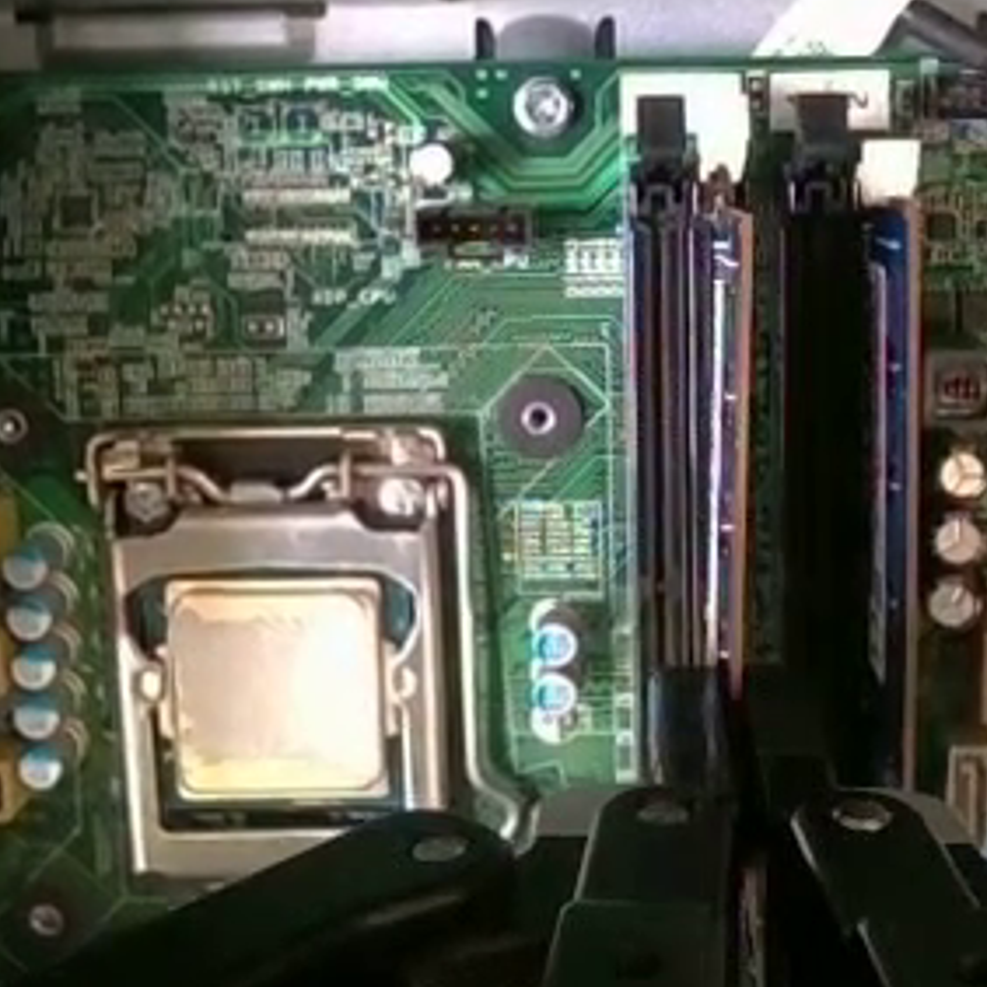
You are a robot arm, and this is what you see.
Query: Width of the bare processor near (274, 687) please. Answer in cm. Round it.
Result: 3 cm
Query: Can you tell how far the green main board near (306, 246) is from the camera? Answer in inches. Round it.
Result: 8 in
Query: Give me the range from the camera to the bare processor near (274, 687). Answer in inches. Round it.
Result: 8 in
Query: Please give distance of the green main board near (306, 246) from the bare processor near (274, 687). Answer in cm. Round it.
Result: 6 cm
